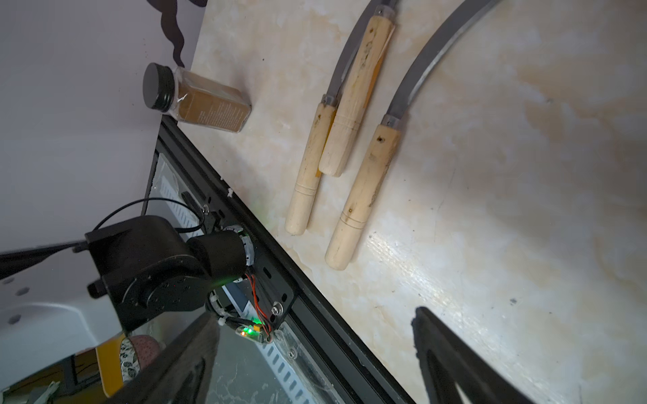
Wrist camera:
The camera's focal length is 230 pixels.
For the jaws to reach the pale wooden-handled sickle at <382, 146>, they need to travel 2.1 in to the right, 1.5 in up and 4.7 in forward.
